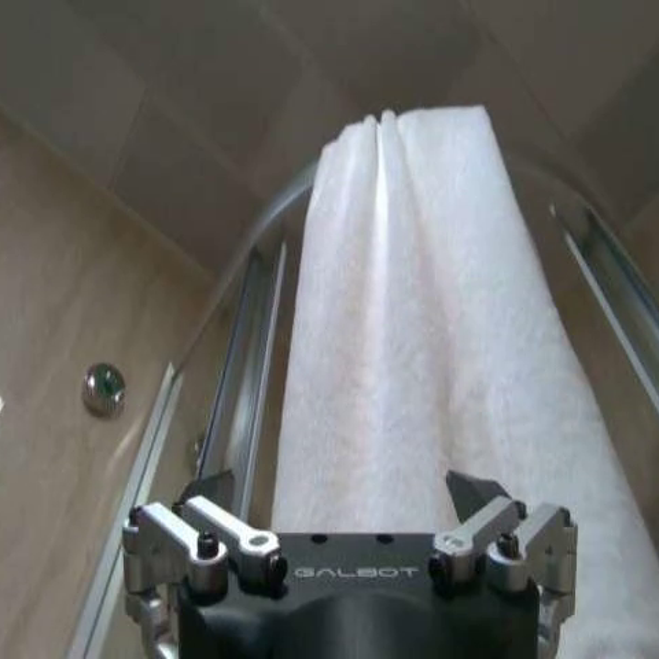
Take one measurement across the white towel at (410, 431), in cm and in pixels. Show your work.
Actual span ~ 25.5 cm
Opposite edges: (276, 483), (580, 367)
Apparent span = sqrt((580 - 276)**2 + (483 - 367)**2) = 325 px
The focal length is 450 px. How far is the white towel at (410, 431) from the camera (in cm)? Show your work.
Distance = focal length * actual span / apparent span = 450 * 25.5 / 325 = 35.3 cm
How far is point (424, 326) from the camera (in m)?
0.399
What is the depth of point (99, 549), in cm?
82.7
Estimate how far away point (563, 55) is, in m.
1.023
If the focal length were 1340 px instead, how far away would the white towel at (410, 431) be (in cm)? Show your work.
Distance = focal length * actual span / apparent span = 1340 * 25.5 / 325 = 105.1 cm
